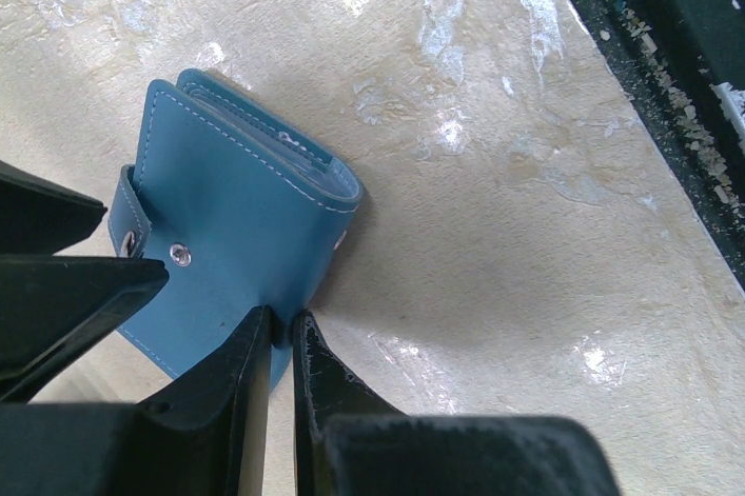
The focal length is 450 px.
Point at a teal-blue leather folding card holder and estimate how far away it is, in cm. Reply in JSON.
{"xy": [236, 198], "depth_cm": 13.7}
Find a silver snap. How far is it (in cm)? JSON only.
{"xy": [180, 256], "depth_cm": 15.5}
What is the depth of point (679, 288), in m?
0.11
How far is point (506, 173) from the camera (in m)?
0.12
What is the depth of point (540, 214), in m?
0.12
